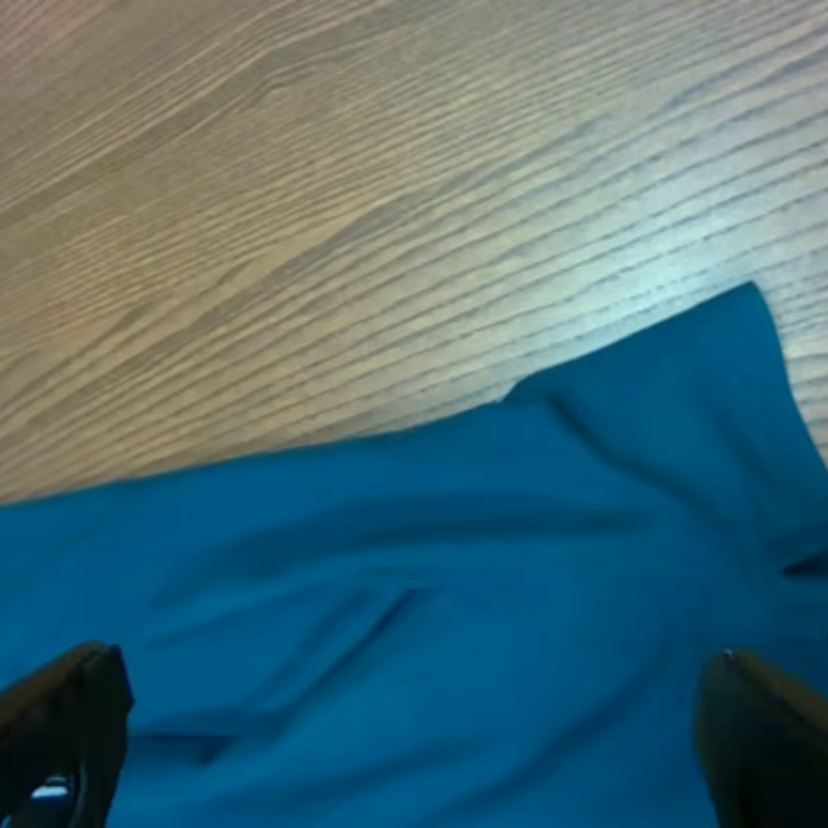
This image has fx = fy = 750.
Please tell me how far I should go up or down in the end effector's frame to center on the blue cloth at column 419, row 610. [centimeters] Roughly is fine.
The up/down offset of the blue cloth at column 419, row 610 from the tool axis, in the end effector's frame, is 16 centimeters down.
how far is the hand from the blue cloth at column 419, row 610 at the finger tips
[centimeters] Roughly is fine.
The separation between the fingertips and the blue cloth measures 27 centimeters.
